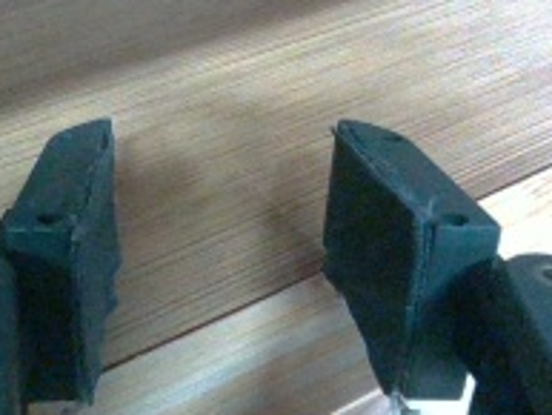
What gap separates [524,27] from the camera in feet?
0.52

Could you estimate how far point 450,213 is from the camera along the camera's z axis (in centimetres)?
7.8

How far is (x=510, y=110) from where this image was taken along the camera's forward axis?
144mm

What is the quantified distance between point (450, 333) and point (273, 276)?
41 millimetres

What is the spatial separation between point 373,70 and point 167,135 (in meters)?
0.05

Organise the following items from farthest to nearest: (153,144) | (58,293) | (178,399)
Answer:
(153,144) → (178,399) → (58,293)

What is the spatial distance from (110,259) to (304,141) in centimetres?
5.5

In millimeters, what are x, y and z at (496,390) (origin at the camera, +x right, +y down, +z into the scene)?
(23, 20, 75)

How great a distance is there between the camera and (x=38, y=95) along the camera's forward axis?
0.406 ft

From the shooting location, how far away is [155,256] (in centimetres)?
11.3

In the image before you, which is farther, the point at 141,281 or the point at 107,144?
the point at 141,281

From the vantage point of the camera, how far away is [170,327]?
0.352 ft

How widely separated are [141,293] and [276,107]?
50 millimetres

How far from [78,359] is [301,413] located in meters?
0.04

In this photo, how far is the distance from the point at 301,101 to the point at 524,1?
0.07 metres

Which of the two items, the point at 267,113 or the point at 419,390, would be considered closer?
the point at 419,390

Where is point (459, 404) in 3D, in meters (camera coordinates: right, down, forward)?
(0.026, 0.028, 0.099)

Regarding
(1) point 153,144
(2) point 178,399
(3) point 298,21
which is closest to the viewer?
(2) point 178,399

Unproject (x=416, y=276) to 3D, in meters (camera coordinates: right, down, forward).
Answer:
(0.016, 0.008, 0.078)

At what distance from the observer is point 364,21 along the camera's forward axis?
150 mm

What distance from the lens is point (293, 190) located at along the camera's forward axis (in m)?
0.12

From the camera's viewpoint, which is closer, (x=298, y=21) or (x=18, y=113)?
(x=18, y=113)

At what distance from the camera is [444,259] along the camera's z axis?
7.7 centimetres
